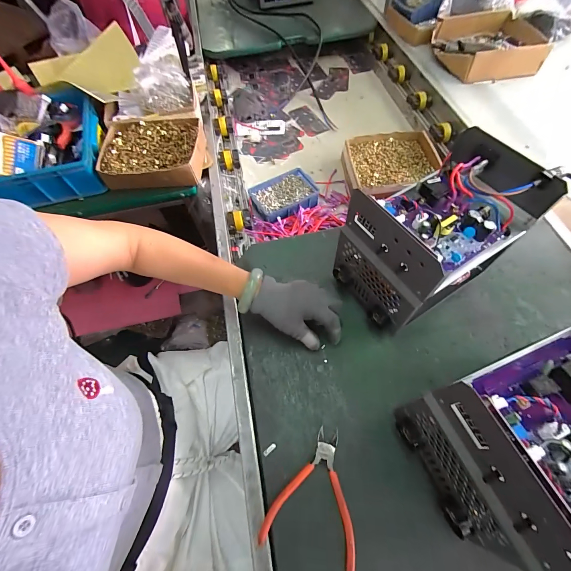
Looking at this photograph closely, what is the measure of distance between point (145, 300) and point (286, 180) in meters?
0.624

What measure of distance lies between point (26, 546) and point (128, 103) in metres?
0.899

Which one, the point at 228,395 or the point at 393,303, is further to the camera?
the point at 228,395

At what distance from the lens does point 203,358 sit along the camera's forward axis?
568 mm

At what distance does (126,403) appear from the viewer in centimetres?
26.9

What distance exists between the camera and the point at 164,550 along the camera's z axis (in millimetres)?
385

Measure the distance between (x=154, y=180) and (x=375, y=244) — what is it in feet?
1.663

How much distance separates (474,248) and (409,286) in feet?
0.326

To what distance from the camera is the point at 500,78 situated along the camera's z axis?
2.535 feet

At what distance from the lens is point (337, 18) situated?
39.65 inches

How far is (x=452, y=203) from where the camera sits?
1.293ft

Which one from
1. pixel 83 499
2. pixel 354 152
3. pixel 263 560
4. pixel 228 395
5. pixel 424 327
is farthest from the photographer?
pixel 354 152

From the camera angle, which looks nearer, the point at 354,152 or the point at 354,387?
the point at 354,387

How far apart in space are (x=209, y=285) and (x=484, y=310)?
0.442m

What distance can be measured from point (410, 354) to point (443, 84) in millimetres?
788

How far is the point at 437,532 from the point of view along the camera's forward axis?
337 millimetres

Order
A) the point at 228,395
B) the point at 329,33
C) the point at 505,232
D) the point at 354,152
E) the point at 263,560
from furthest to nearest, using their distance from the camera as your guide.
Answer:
the point at 329,33
the point at 354,152
the point at 228,395
the point at 505,232
the point at 263,560

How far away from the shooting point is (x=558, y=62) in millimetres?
794

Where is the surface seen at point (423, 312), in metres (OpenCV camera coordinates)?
(0.214, 0.042, 0.451)

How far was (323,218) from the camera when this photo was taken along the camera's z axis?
67.7cm

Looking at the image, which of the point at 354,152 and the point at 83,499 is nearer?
the point at 83,499

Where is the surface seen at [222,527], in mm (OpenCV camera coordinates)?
(-96, 370, 443)

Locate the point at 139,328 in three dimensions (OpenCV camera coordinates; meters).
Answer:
(-0.597, 0.176, 1.186)
